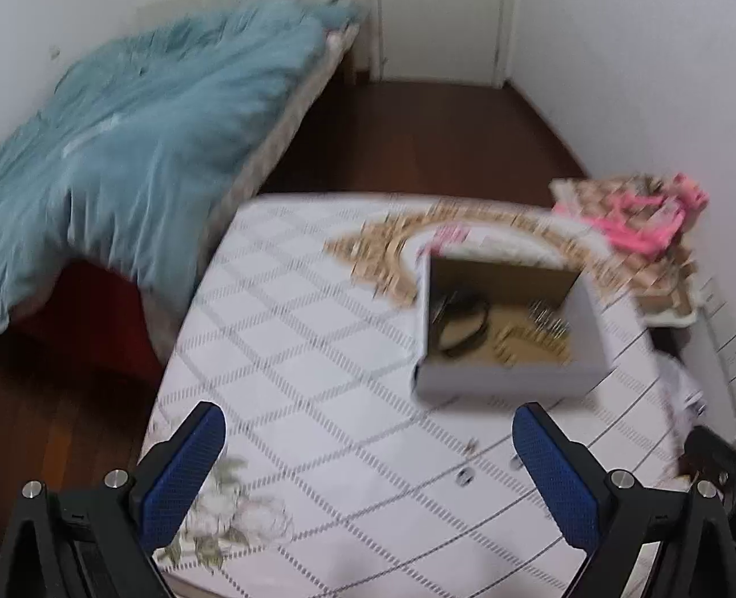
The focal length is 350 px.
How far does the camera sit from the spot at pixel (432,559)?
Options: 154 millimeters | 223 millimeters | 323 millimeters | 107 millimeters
223 millimeters
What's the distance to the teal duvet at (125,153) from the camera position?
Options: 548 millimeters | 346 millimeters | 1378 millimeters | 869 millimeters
346 millimeters
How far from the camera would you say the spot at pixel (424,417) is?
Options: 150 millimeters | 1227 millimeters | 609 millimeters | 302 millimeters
302 millimeters
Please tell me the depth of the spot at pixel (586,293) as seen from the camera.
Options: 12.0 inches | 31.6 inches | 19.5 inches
12.0 inches
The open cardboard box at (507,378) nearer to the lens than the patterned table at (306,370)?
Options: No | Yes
Yes
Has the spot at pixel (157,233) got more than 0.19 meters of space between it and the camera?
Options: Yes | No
Yes
